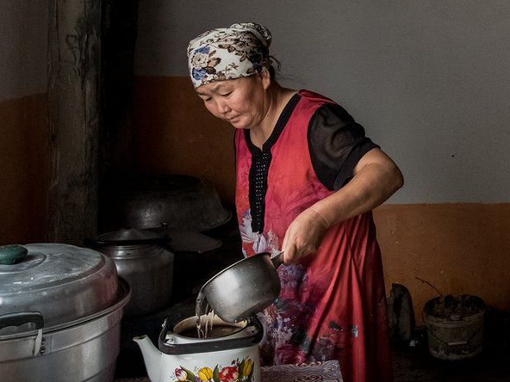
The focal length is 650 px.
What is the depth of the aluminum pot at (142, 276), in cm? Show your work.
Edges: (84, 243), (169, 243)
Real size ≈ 24.1 cm
Size in the image = 169 - 84 = 85 px
Depth = focal length * real size / size in the image = 650 * 24.1 / 85 = 184.3 cm
